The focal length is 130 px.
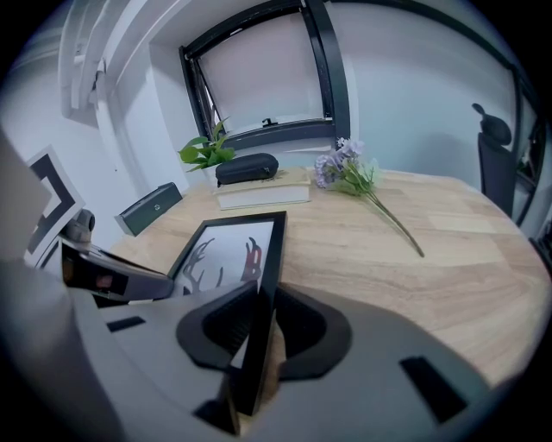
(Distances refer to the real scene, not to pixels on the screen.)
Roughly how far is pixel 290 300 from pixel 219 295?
5.0cm

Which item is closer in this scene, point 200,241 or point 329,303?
point 329,303

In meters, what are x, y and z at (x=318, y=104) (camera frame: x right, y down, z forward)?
(0.302, -0.725, 0.632)

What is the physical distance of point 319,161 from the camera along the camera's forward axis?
10.52 inches

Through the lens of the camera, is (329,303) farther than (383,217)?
No

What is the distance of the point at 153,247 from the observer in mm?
238

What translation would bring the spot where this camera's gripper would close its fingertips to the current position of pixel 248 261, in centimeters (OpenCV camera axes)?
(-1.6, -1.0, 2.8)

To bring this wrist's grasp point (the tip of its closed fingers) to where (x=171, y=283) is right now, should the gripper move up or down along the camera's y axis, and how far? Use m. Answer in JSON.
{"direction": "down", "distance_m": 0.025}

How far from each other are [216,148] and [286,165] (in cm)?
59.2

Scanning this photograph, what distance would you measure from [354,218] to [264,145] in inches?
30.69

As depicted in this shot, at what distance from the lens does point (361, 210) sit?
0.207 metres

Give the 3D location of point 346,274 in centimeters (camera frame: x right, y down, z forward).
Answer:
(8.3, 5.9, 12.5)

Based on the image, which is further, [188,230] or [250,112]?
[250,112]

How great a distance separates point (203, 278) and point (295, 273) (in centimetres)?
10.7

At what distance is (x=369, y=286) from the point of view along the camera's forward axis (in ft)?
0.351

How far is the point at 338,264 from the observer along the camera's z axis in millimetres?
138

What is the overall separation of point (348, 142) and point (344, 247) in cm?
23.4

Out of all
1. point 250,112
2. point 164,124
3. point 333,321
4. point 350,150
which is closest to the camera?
point 333,321

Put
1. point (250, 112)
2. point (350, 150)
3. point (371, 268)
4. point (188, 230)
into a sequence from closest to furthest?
1. point (371, 268)
2. point (350, 150)
3. point (188, 230)
4. point (250, 112)

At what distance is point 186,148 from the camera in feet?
0.929

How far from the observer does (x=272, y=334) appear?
3.66 inches

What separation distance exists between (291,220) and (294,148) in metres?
0.689

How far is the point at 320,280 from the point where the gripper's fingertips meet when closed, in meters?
0.065

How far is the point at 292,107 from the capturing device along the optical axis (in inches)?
27.24

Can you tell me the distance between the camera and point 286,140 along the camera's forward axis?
2.268ft

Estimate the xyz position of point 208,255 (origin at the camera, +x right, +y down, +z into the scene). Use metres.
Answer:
(-0.078, 0.043, 0.151)

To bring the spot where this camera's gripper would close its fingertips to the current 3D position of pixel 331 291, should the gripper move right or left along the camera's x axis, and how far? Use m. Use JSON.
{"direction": "right", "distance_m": 0.068}
